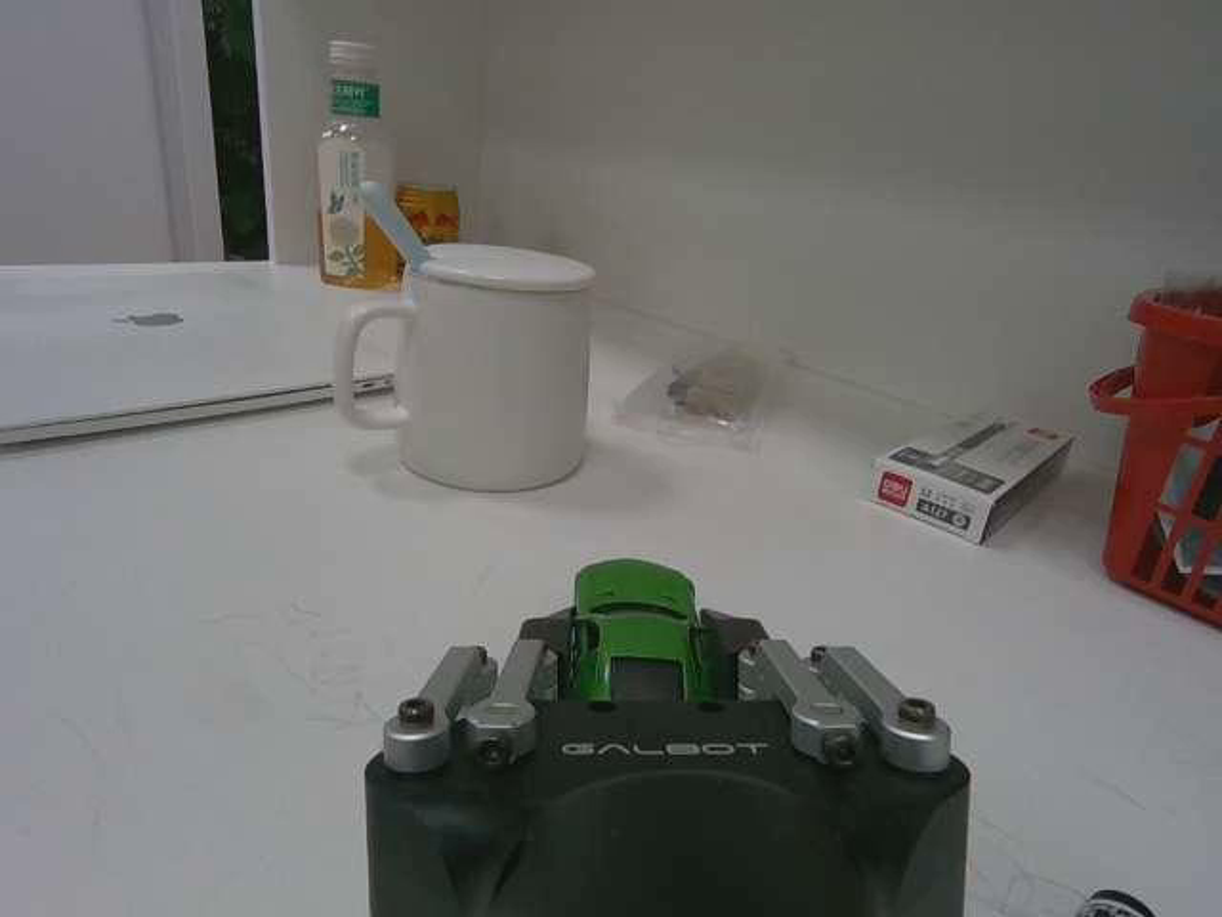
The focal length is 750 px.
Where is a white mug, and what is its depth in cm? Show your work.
Pixel: (480, 369)
Opposite edges: (334, 360), (586, 372)
Size in the image = √((586 - 334)² + (372 - 360)²) = 252 px
Real size ≈ 10.8 cm
Distance from the camera = focal length · real size / size in the image = 750 · 10.8 / 252 = 32.1 cm
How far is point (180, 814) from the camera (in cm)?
17.0
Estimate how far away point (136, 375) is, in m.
0.396
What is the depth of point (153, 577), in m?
0.252
